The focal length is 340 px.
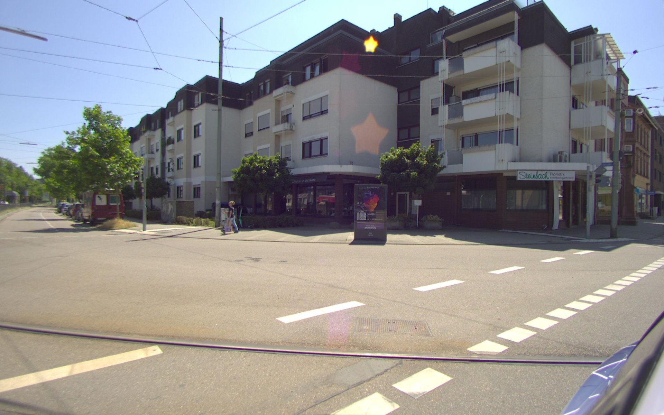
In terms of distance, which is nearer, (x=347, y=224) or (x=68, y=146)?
(x=347, y=224)

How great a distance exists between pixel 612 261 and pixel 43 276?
1404 cm

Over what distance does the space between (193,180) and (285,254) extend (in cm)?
2520

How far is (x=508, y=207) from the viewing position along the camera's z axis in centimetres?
2040

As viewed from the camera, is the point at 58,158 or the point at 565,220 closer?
the point at 565,220

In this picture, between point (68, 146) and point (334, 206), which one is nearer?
point (334, 206)

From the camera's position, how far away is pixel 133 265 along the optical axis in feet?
27.5

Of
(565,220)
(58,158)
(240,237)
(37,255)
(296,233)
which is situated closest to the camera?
(37,255)

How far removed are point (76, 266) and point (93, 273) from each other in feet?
3.78

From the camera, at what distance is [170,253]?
34.4 ft

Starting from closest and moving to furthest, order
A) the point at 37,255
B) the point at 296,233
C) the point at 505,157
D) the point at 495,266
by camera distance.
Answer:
the point at 495,266
the point at 37,255
the point at 296,233
the point at 505,157

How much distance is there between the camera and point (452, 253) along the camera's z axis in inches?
438

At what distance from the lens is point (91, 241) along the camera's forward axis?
1344 centimetres

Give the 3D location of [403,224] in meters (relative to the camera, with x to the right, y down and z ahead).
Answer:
(4.20, 1.11, 19.04)

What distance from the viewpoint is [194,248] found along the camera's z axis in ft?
38.7

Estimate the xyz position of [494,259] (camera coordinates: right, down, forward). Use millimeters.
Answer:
(4755, 1547, 9784)

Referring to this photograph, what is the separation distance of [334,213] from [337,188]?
1.58 m

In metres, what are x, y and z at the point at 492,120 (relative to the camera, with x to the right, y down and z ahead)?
(9.93, -4.79, 20.60)

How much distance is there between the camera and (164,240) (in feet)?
48.4

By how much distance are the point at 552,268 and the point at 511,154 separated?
467 inches

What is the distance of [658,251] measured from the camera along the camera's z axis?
11.9 meters

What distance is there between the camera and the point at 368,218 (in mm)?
14720

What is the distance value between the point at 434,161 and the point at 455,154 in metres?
2.57
